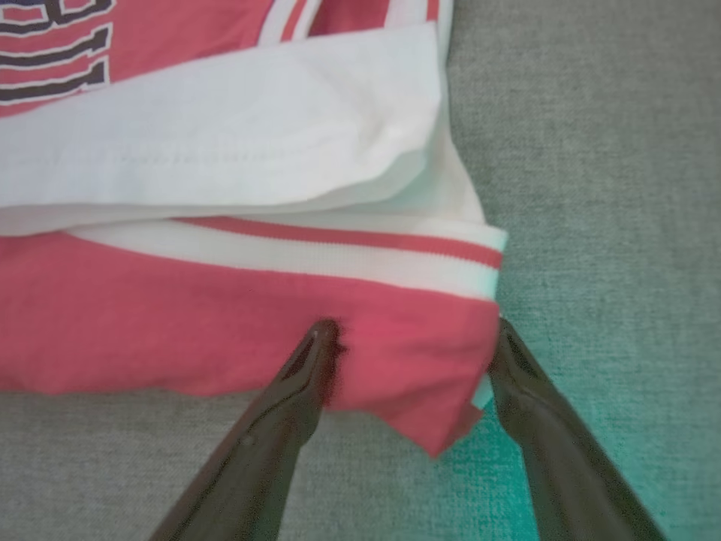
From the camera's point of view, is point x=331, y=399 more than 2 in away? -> yep
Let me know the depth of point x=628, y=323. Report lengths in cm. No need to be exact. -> ~9 cm
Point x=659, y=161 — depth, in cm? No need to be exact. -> ~10 cm
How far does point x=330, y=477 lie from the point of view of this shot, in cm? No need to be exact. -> ~10 cm
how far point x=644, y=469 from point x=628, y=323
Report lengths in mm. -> ~38 mm
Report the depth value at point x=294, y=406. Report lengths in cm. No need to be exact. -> ~8 cm
